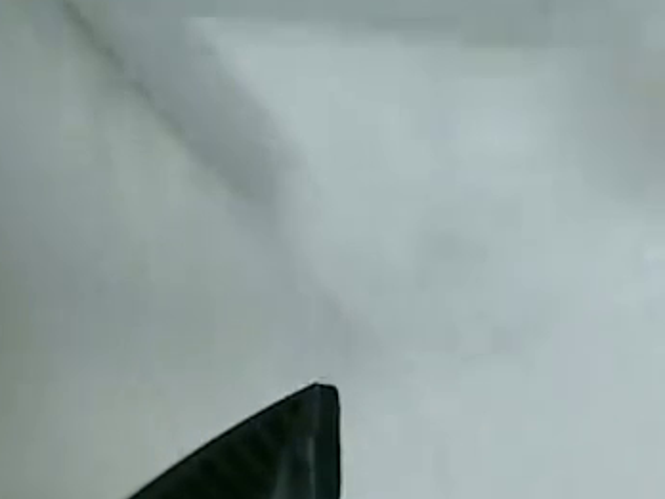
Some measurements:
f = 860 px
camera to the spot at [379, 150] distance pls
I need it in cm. 14.2 cm
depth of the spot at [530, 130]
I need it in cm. 13.6 cm
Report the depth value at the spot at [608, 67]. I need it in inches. 5.1 in
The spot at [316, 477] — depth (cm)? 12.1 cm
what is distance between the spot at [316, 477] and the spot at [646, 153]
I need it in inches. 2.8 in
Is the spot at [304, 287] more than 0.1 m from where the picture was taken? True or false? true
